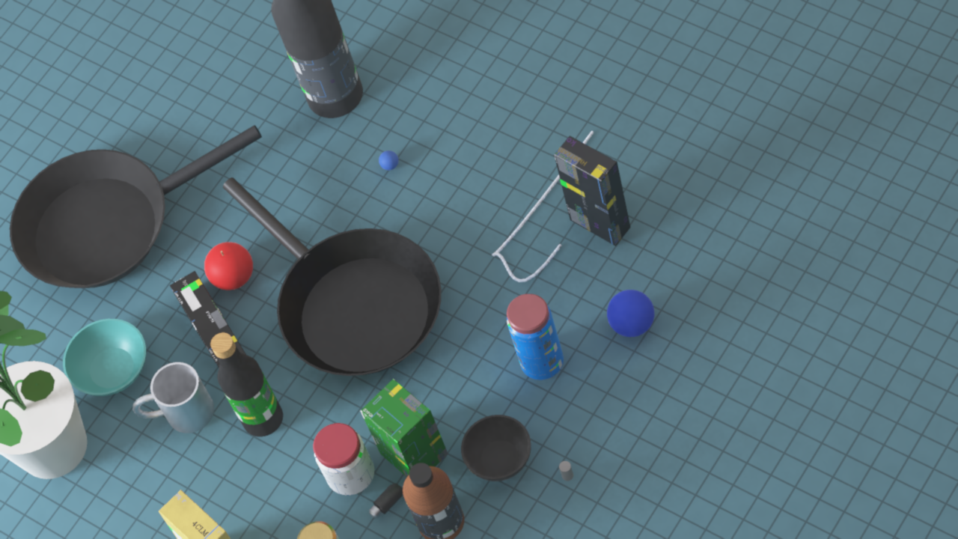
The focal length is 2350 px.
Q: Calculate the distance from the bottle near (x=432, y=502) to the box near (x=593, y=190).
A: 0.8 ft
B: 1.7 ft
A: B
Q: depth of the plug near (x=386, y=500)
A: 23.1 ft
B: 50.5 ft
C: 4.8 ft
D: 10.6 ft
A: D
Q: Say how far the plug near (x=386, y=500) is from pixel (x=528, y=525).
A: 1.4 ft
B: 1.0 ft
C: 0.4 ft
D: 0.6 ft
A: D
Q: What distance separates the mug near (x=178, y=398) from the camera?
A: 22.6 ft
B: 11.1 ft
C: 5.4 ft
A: B
